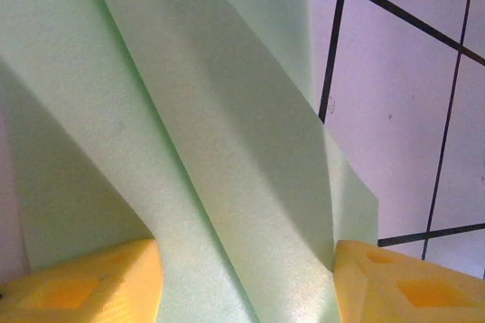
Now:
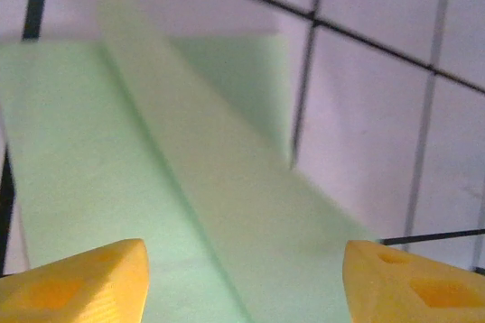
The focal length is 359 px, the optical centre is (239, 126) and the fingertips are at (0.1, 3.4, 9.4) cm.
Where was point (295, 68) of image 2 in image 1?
[322, 33]
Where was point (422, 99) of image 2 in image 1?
[446, 80]
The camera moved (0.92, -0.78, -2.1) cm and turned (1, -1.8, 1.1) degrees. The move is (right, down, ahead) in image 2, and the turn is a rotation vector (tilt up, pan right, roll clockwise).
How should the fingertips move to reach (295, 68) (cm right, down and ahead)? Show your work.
Match in image 1: (322, 33)
Lens distortion: small
Without the rotation = (322, 33) rotated by (-1, 1.8, -1.1) degrees = (332, 37)
Shift in x = 332 - 295 = 37 px
Pixels from centre = 332 - 239 = 93 px
Depth = (focal length * move right - pixels from centre * move ahead) / shift = (359 * 0.92 - 93 * (-2.1)) / 37 = (330.28 - (-195.3)) / 37 = 525.58 / 37 = 14.2 cm
Right of the camera = (x - centre x) * depth / focal length = (295 - 239) * 14.2 / 359 = 2.2 cm
Down from the camera = (y - centre y) * depth / focal length = (68 - 126) * 14.2 / 359 = -2.3 cm
Offset = (right, down, depth) - fingertips = (2.2, -2.3, 14.2) - (0.1, 3.4, 9.4) = (2.1, -5.7, 4.8) cm
Is that point where the fingertips would close? no
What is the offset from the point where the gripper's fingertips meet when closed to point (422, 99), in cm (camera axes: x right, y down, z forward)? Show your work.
Match in image 1: (446, 80)
Lens distortion: small
Without the rotation = (446, 80) rotated by (-1, 1.8, -1.1) degrees = (460, 81)
Shift in x = 460 - 422 = 38 px
Pixels from centre = 460 - 239 = 221 px
Depth = (focal length * move right - pixels from centre * move ahead) / shift = (359 * 0.92 - 221 * (-2.1)) / 38 = (330.28 - (-464.1)) / 38 = 794.38 / 38 = 20.9 cm
Right of the camera = (x - centre x) * depth / focal length = (422 - 239) * 20.9 / 359 = 10.7 cm
Down from the camera = (y - centre y) * depth / focal length = (99 - 126) * 20.9 / 359 = -1.6 cm
Offset = (right, down, depth) - fingertips = (10.7, -1.6, 20.9) - (0.1, 3.4, 9.4) = (10.6, -5.0, 11.5) cm
Is that point where the fingertips would close? no
